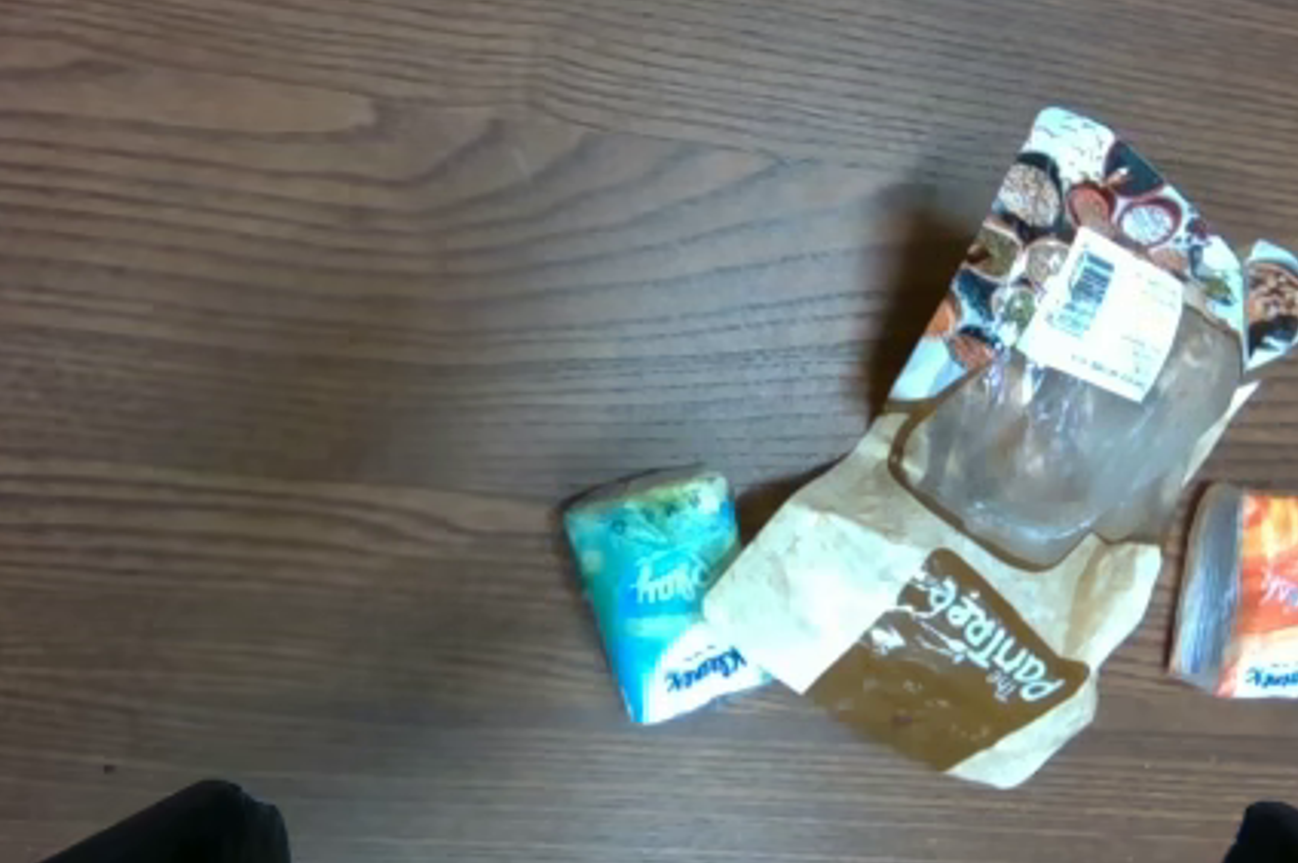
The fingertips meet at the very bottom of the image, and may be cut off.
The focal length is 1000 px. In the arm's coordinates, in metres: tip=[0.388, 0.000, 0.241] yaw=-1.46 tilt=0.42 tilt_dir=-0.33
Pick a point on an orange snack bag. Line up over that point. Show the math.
Orange snack bag: at (1268, 570)
Where the gripper would land: (610, 550)
Gap right in the picture ≈ 0.229 m
Gap up in the picture ≈ -0.010 m
Picture right, in the arm's axes = (cos(yaw), sin(yaw)) = (cos(-1.46), sin(-1.46)) = (0.111, -0.994)
Picture up, in the arm's axes = (-sin(yaw), cos(yaw)) = (0.994, 0.111)
Move = gap right * picture right + gap up * picture up = 0.229 * (0.111, -0.994) + (-0.010) * (0.994, 0.111) = (0.015, -0.229) m
Goal = tip + move = (0.388, 0.000) + (0.015, -0.229) = (0.403, -0.229) m
Distance to move = sqrt(0.015^2 + (-0.229)^2) = 0.229 m
Lined up already (within 0.02 m)? 0.229 >= 0.02, so no
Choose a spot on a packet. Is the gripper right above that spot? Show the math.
Packet: at (929, 601)
Where the gripper would land: (610, 550)
Gap right in the picture ≈ 0.095 m
Gap up in the picture ≈ -0.015 m
Picture right, in the arm's axes = (cos(yaw), sin(yaw)) = (cos(-1.46), sin(-1.46)) = (0.111, -0.994)
Picture up, in the arm's axes = (-sin(yaw), cos(yaw)) = (0.994, 0.111)
Move = gap right * picture right + gap up * picture up = 0.095 * (0.111, -0.994) + (-0.015) * (0.994, 0.111) = (-0.004, -0.096) m
Goal = tip + move = (0.388, 0.000) + (-0.004, -0.096) = (0.384, -0.096) m
Distance to move = sqrt((-0.004)^2 + (-0.096)^2) = 0.096 m
Lined up (within 0.02 m)? 0.096 >= 0.02, so no
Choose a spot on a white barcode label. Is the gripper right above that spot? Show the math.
White barcode label: at (1097, 335)
Where the gripper would land: (610, 550)
Gap right in the picture ≈ 0.141 m
Gap up in the picture ≈ 0.067 m
Picture right, in the arm's axes = (cos(yaw), sin(yaw)) = (cos(-1.46), sin(-1.46)) = (0.111, -0.994)
Picture up, in the arm's axes = (-sin(yaw), cos(yaw)) = (0.994, 0.111)
Move = gap right * picture right + gap up * picture up = 0.141 * (0.111, -0.994) + 0.067 * (0.994, 0.111) = (0.082, -0.133) m
Goal = tip + move = (0.388, 0.000) + (0.082, -0.133) = (0.470, -0.133) m
Distance to move = sqrt(0.082^2 + (-0.133)^2) = 0.156 m
Lined up (within 0.02 m)? 0.156 >= 0.02, so no
